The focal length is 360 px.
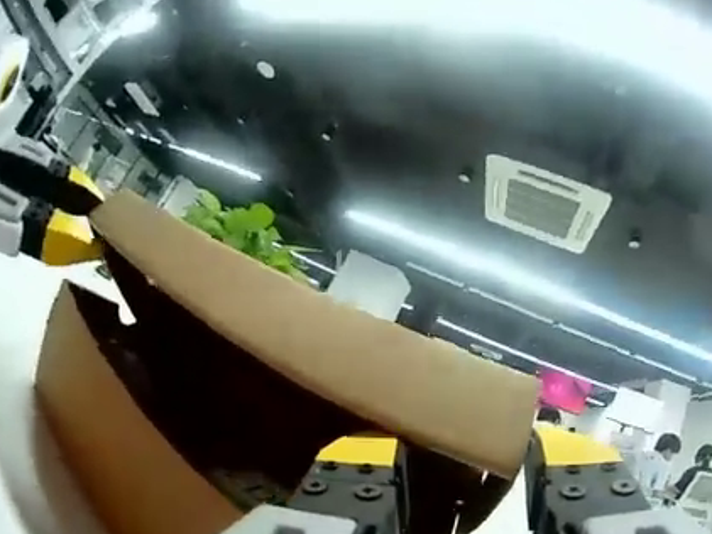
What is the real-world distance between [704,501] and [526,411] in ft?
12.909

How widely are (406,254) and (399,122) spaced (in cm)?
248.6

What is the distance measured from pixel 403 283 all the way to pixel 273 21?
12.977 ft

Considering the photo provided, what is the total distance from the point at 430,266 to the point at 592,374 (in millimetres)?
3127

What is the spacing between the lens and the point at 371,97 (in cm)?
266.6

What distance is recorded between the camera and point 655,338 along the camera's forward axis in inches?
126.77

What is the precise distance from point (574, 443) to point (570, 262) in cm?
362.3

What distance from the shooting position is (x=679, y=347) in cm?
305.8

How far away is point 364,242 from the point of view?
5.307 meters

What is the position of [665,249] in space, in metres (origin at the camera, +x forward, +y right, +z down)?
(2.132, 2.523, -0.166)

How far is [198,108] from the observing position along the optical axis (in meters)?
4.274

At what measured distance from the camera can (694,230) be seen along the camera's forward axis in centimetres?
177.6

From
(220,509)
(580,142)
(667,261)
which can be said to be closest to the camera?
(220,509)

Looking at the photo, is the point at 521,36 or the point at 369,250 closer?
the point at 521,36

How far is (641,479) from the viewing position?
1770 mm

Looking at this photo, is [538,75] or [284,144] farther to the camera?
[284,144]

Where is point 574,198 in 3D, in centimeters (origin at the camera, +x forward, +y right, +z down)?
(214.7, 151.4, -50.5)

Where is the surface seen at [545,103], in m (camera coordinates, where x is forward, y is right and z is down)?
(1.852, 1.131, -1.062)

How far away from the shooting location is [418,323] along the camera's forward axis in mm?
2507

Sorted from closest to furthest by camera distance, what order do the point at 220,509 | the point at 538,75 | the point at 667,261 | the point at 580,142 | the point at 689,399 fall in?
the point at 220,509, the point at 538,75, the point at 580,142, the point at 667,261, the point at 689,399

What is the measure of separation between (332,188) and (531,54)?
2997 mm

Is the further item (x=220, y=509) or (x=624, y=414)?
(x=624, y=414)

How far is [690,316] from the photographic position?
2515 mm
